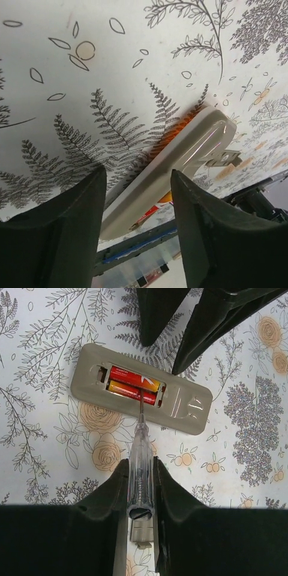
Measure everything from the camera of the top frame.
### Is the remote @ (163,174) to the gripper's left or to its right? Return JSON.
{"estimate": "right"}

